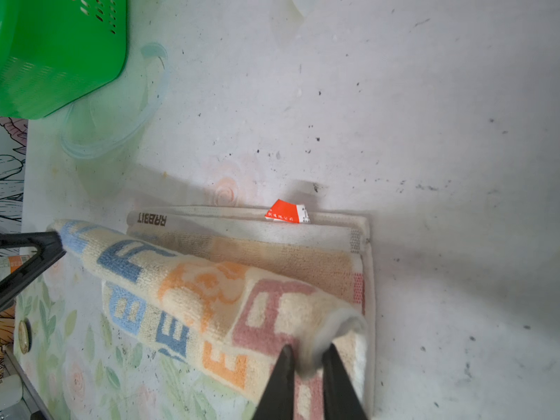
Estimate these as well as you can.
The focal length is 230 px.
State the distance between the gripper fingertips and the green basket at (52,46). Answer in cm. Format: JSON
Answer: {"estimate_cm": 34.0}
